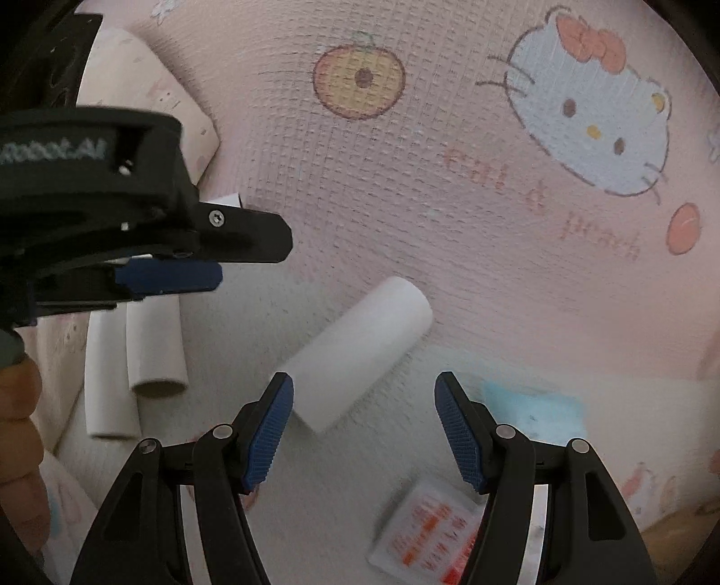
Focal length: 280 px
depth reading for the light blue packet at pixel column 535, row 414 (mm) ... 132
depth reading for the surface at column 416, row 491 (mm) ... 136
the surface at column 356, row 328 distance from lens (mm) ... 146
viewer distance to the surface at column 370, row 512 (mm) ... 131
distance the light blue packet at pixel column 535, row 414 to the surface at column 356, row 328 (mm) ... 119
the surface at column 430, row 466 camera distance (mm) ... 148
